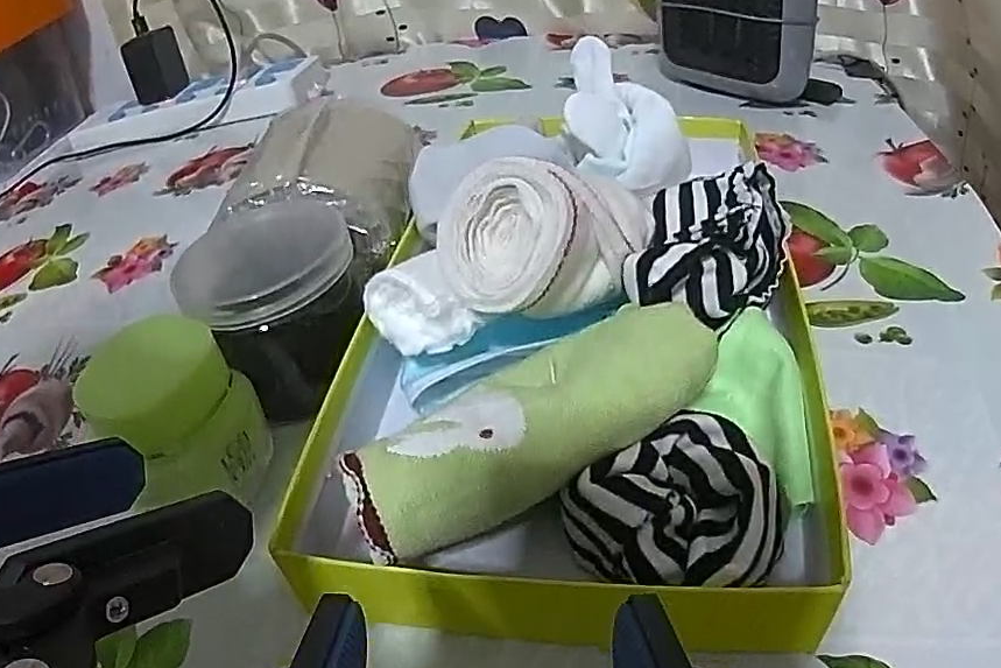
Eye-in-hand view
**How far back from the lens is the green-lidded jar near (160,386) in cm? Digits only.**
20.3

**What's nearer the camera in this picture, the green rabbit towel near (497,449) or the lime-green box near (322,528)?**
green rabbit towel

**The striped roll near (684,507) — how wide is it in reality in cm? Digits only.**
5.9

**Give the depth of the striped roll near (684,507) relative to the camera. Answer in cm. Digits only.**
17.6

